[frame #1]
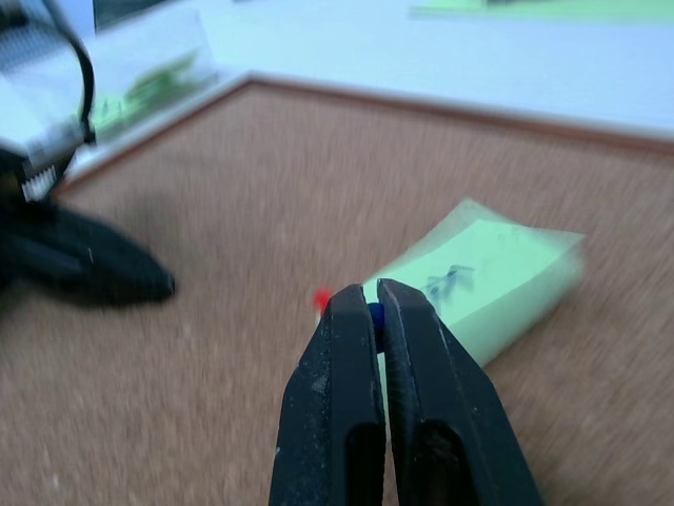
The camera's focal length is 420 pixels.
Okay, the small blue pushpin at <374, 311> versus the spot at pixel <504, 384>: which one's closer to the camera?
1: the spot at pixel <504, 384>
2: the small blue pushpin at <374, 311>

2: the small blue pushpin at <374, 311>

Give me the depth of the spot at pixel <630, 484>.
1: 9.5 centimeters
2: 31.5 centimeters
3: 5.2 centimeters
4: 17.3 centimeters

1: 9.5 centimeters

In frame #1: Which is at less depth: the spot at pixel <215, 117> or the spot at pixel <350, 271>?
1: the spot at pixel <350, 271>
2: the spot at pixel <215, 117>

1: the spot at pixel <350, 271>

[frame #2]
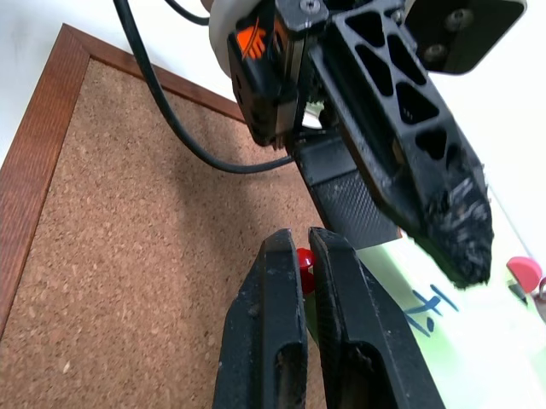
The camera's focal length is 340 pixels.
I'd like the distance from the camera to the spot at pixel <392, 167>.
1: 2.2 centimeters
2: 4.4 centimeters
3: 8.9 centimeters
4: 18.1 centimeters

3: 8.9 centimeters

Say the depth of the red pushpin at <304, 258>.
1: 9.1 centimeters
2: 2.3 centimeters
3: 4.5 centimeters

1: 9.1 centimeters

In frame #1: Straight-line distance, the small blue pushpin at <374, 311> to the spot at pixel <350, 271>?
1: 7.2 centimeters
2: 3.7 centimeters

1: 7.2 centimeters

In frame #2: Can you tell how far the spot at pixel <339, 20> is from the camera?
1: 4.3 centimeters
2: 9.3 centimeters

2: 9.3 centimeters

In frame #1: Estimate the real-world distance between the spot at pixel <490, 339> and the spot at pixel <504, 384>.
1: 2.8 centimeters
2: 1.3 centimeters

2: 1.3 centimeters

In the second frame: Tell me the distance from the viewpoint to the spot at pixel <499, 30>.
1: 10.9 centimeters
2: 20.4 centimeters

1: 10.9 centimeters

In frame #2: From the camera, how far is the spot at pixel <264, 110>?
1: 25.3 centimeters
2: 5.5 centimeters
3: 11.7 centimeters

3: 11.7 centimeters

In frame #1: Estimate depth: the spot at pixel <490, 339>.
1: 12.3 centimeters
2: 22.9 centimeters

1: 12.3 centimeters

